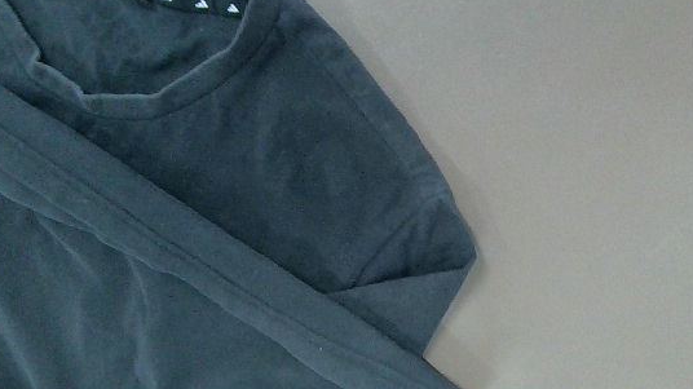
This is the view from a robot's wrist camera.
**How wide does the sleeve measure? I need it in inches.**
2 inches

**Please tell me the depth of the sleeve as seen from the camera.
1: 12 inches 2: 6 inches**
1: 12 inches

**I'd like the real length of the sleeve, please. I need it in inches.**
3 inches

